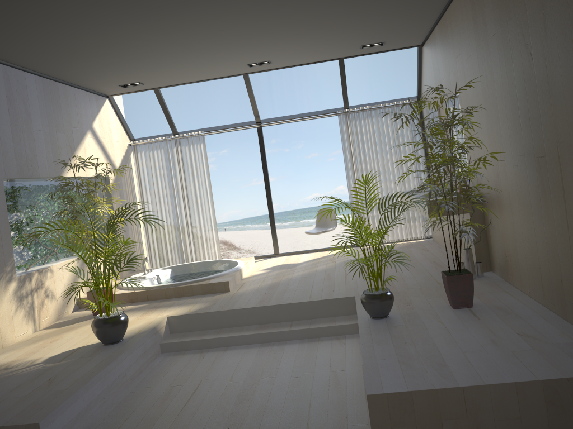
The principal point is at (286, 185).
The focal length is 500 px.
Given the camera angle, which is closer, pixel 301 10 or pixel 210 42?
pixel 301 10

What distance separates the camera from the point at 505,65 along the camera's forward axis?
3.75 metres

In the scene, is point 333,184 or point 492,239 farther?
point 333,184

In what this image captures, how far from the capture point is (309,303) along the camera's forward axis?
15.3 ft

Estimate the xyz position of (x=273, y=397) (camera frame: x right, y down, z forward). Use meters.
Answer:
(-0.08, 1.42, 3.31)

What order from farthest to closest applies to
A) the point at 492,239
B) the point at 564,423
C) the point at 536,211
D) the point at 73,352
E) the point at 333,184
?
the point at 333,184, the point at 492,239, the point at 73,352, the point at 536,211, the point at 564,423

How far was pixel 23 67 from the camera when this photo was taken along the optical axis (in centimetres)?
533

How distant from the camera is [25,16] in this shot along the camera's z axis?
3977 millimetres

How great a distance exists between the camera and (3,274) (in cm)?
462

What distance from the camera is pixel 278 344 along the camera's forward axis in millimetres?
4375

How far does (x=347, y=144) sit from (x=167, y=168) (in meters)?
2.83

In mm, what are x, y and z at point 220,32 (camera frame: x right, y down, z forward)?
(-675, -1558, 5046)

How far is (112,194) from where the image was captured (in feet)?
23.1

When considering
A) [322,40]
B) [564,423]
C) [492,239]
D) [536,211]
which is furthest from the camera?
[322,40]

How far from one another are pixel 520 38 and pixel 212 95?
1507 cm

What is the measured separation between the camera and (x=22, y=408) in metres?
3.02

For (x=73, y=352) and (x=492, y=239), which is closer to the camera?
(x=73, y=352)

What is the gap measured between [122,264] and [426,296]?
4.48 meters

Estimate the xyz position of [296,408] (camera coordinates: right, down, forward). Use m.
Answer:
(0.06, 1.41, 3.11)

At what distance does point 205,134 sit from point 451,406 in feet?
19.7

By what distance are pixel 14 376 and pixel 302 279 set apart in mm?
3038

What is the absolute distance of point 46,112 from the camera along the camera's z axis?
18.6ft

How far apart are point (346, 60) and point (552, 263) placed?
15107 mm
